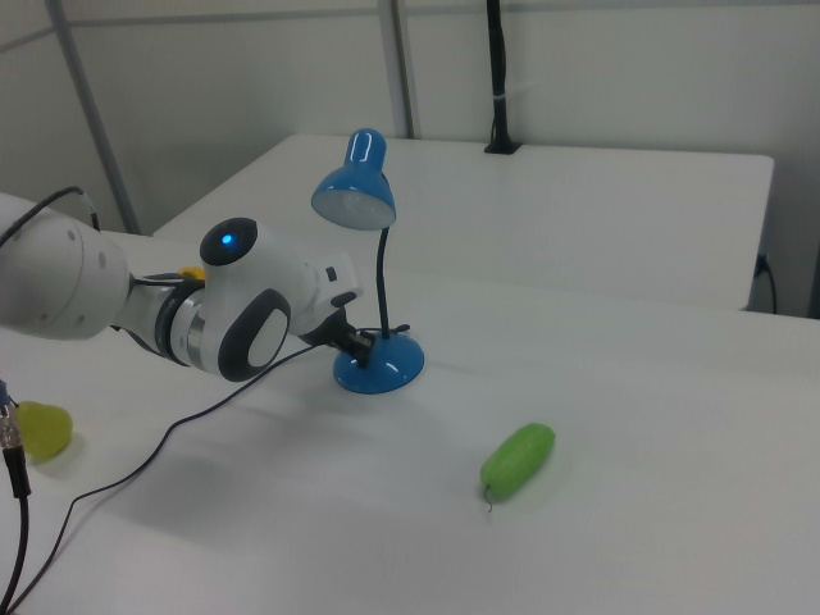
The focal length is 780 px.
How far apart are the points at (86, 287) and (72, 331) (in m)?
0.046
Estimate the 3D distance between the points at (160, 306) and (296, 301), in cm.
15.5
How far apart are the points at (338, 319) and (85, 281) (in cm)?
40.8
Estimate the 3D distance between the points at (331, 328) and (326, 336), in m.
0.013
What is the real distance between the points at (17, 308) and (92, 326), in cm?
7.3
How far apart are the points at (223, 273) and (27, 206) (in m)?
0.243
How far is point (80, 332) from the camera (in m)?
0.678
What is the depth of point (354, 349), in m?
1.106
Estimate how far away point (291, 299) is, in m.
0.918
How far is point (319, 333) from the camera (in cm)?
100.3
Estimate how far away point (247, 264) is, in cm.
84.4
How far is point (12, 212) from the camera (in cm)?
60.7
